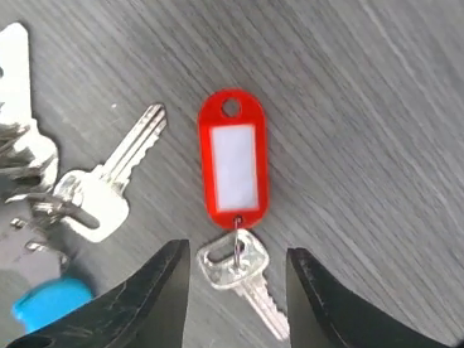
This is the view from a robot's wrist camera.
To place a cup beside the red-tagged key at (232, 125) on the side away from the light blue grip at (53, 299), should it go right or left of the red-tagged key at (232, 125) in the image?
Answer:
Right
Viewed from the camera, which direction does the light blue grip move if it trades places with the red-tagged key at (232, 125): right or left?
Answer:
Right
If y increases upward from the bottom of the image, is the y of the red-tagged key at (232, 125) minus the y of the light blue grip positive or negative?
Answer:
Positive
